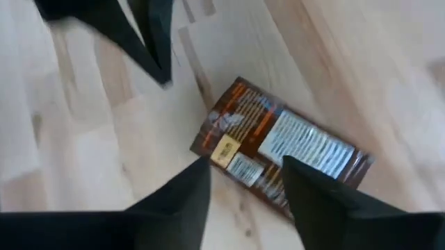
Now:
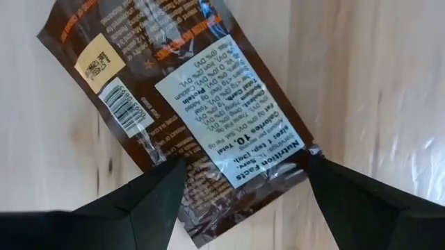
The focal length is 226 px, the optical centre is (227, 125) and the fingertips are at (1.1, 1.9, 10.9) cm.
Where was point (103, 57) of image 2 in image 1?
[228, 145]
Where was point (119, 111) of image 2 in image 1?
[241, 172]
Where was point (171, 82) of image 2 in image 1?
[266, 144]
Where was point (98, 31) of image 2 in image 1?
[223, 133]
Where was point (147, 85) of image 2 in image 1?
[253, 148]
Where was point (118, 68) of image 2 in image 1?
[237, 148]
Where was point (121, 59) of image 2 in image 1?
[237, 142]
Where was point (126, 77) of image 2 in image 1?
[243, 150]
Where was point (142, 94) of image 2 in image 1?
[253, 155]
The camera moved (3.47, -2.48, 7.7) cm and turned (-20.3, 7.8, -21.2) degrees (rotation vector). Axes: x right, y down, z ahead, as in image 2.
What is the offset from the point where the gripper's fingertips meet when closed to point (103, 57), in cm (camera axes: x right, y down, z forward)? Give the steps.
Match in image 1: (228, 145)
Lens distortion: small
Without the rotation = (228, 145) rotated by (20.3, -7.8, 21.2) degrees = (205, 58)
Disparity in x = 205 − 103 = 102 px
Pixels from centre = 205 − 227 = -22 px
Depth = (focal length × move right − pixels from centre × move ahead) / disparity = (226 × 3.47 − (-22) × 7.7) / 102 = (784.22 − (-169.4)) / 102 = 953.62 / 102 = 9.3 cm
Right of the camera = (x − centre x) × depth / focal length = (103 − 227) × 9.3 / 226 = -5.1 cm
Down from the camera = (y − centre y) × depth / focal length = (57 − 125) × 9.3 / 226 = -2.8 cm
Offset = (right, down, depth) − fingertips = (-5.1, -2.8, 9.3) − (1.1, 1.9, 10.9) = (-6.2, -4.7, -1.6) cm
If I closed now, would that point be between the fingertips? no
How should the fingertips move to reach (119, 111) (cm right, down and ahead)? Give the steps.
Match in image 1: (241, 172)
Lens distortion: small
Without the rotation = (241, 172) rotated by (20.3, -7.8, 21.2) degrees = (207, 89)
Disparity in x = 207 − 119 = 88 px
Pixels from centre = 207 − 227 = -20 px
Depth = (focal length × move right − pixels from centre × move ahead) / disparity = (226 × 3.47 − (-20) × 7.7) / 88 = (784.22 − (-154)) / 88 = 938.22 / 88 = 10.7 cm
Right of the camera = (x − centre x) × depth / focal length = (119 − 227) × 10.7 / 226 = -5.1 cm
Down from the camera = (y − centre y) × depth / focal length = (111 − 125) × 10.7 / 226 = -0.7 cm
Offset = (right, down, depth) − fingertips = (-5.1, -0.7, 10.7) − (1.1, 1.9, 10.9) = (-6.2, -2.6, -0.2) cm
If I closed now, would that point be between the fingertips? no
